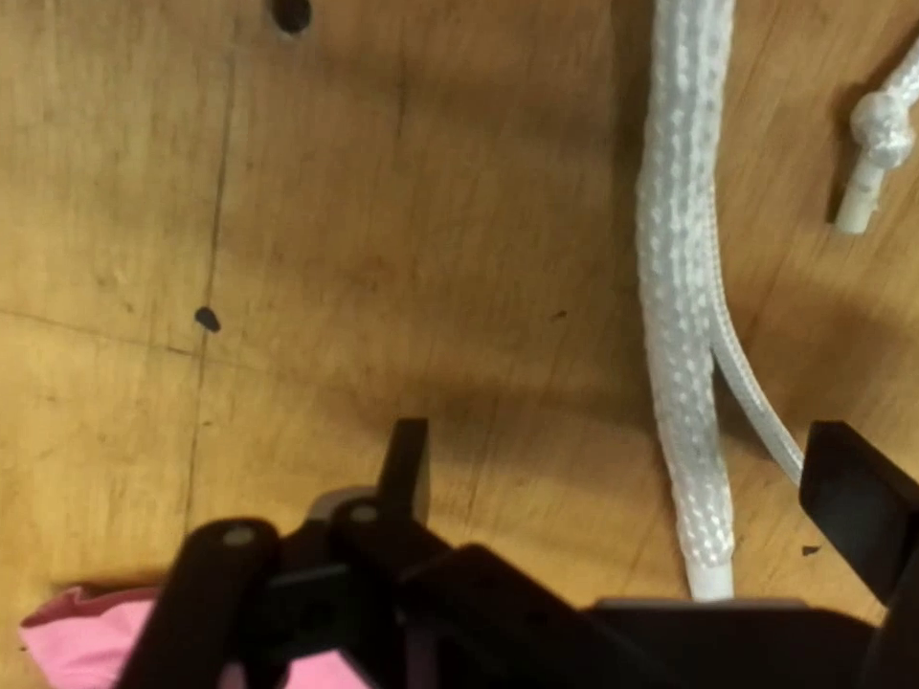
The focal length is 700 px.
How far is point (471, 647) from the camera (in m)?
0.083
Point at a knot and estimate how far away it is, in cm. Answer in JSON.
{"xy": [881, 125], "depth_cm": 13.6}
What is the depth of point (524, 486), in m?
0.182
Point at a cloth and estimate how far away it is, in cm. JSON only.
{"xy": [81, 630], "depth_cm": 18.9}
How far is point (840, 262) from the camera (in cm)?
15.5
